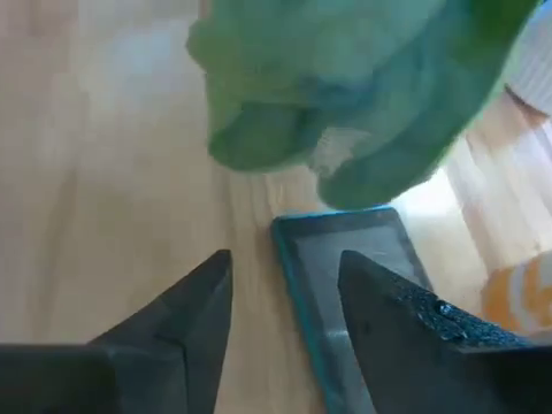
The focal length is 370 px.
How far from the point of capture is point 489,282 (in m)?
0.309

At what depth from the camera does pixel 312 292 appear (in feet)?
0.758

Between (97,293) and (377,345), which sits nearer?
(377,345)

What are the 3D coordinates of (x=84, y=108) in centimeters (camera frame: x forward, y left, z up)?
(22.9, 12.0, 6.2)

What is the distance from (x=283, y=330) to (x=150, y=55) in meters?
0.216

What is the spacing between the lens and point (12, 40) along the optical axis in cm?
23.0

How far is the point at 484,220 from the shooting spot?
1.148 ft

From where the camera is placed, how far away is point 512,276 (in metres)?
0.289

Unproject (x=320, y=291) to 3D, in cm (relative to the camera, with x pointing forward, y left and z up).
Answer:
(23.3, -2.7, -5.2)

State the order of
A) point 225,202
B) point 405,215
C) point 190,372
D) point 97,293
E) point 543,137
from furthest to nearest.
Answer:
point 543,137
point 405,215
point 225,202
point 97,293
point 190,372

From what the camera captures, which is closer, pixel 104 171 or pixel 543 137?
pixel 104 171

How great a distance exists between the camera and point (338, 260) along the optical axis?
9.75 inches

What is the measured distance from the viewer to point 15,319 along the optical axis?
16.2 cm

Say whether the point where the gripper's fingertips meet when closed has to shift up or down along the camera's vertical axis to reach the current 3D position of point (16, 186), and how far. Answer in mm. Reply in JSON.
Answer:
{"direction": "up", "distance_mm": 29}

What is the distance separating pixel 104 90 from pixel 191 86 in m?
0.062

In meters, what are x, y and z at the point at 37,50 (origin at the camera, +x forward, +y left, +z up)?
(0.235, 0.155, 0.102)

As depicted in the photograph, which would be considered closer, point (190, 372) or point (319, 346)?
point (190, 372)

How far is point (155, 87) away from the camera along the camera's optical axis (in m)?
0.261

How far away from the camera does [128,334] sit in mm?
60

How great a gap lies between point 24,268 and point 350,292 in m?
0.158

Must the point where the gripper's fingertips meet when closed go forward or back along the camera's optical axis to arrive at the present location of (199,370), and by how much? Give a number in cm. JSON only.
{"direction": "back", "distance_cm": 4.2}

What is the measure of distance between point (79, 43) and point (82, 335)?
0.646 ft

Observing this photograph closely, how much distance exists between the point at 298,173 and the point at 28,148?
0.567 ft

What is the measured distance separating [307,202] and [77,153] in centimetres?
15.1

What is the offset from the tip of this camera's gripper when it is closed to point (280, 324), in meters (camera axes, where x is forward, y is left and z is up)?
(0.105, 0.004, -0.049)

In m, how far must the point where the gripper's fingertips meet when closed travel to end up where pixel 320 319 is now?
0.127

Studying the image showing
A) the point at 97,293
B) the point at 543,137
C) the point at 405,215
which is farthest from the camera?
the point at 543,137
